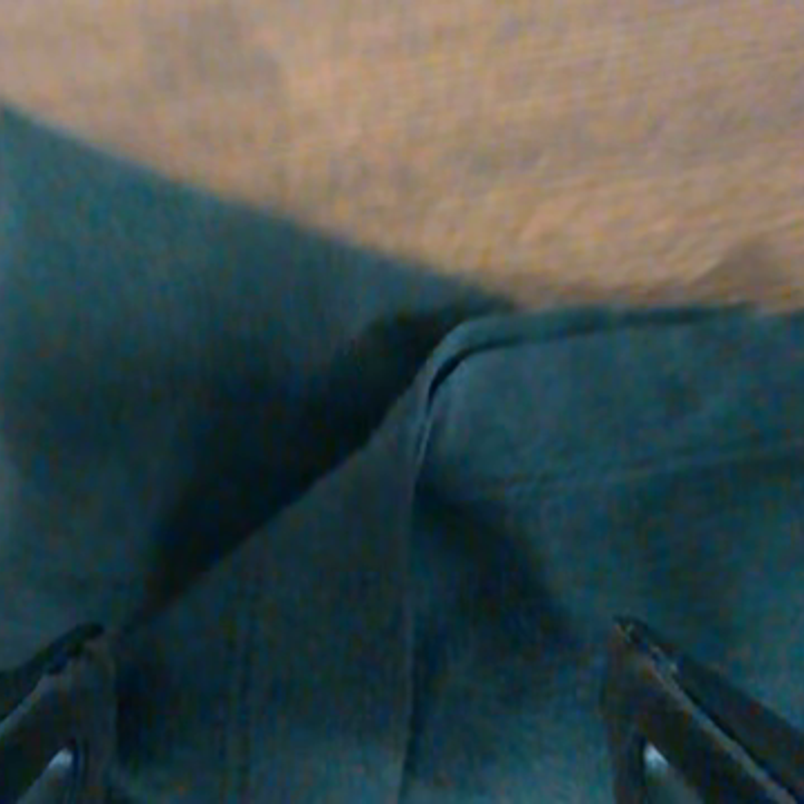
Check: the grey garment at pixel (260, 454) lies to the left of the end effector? yes
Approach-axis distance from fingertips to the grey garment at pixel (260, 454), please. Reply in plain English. For the fingertips to be even with the grey garment at pixel (260, 454), the arm must advance 38 millimetres.
